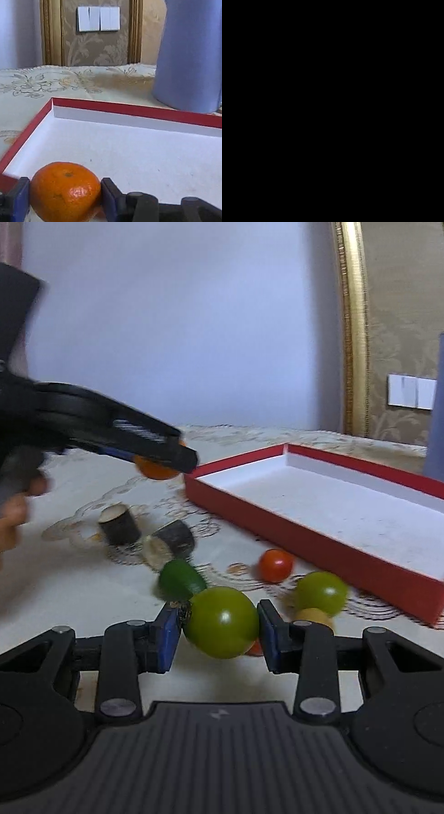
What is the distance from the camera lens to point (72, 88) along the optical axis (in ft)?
1.729

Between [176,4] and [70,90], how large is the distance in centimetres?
27.1

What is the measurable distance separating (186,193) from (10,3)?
844 mm

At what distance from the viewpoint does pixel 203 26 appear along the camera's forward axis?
1.343ft

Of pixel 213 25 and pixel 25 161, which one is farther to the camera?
pixel 213 25

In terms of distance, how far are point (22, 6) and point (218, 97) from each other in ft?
2.400

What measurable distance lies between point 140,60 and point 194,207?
3.328 ft

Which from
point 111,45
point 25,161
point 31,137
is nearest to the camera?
point 25,161

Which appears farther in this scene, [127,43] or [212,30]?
[127,43]

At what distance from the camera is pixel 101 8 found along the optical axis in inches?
35.06

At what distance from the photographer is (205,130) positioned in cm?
38.6

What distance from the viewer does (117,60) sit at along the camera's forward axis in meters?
1.020

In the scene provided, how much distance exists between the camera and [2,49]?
0.859 metres

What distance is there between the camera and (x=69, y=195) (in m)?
0.120

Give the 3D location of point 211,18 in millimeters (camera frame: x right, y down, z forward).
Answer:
(182, -161, 403)

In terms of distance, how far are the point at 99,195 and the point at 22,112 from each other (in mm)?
327

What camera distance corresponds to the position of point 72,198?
11.9cm

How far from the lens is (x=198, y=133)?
1.274ft

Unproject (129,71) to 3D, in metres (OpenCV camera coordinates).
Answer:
(0.049, -0.101, 0.655)

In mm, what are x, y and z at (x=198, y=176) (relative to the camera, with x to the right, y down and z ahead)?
(114, 81, 306)

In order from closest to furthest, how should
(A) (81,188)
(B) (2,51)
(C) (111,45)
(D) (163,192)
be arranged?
(A) (81,188)
(D) (163,192)
(B) (2,51)
(C) (111,45)

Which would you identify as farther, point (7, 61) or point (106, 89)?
point (7, 61)

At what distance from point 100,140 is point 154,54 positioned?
2.869ft
